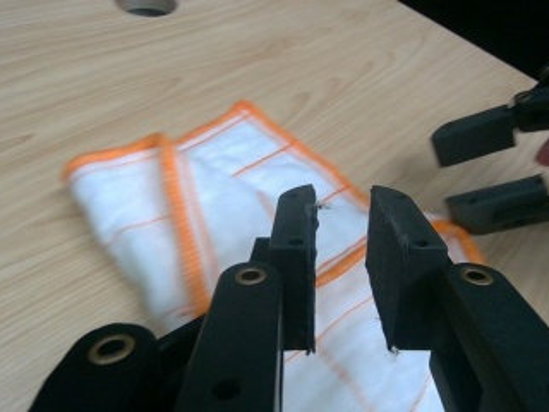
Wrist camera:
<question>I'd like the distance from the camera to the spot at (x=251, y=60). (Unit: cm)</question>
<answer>29.5cm</answer>
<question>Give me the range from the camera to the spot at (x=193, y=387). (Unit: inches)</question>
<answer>2.0in</answer>
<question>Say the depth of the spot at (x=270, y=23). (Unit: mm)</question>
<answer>335mm</answer>
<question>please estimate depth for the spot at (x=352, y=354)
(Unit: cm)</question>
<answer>15.8cm</answer>
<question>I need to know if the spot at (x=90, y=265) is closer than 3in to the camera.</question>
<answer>no</answer>
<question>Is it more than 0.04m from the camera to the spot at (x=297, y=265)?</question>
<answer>yes</answer>
